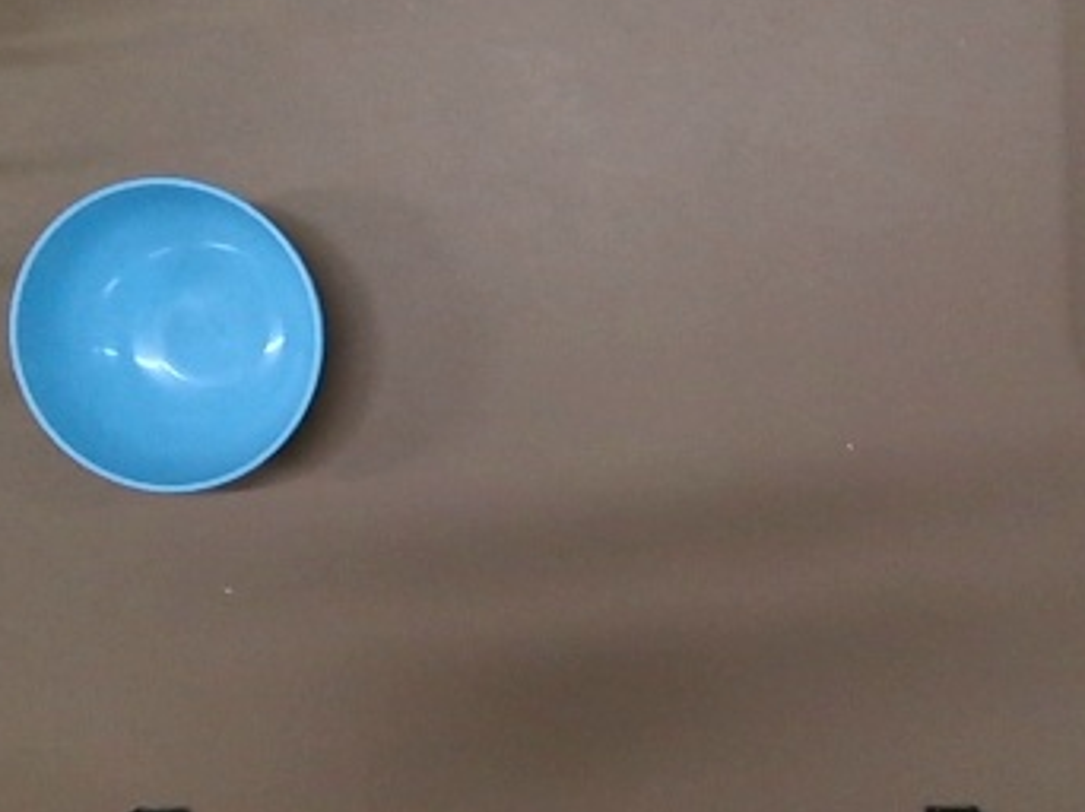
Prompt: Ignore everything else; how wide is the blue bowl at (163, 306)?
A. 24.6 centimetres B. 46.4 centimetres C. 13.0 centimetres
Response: C

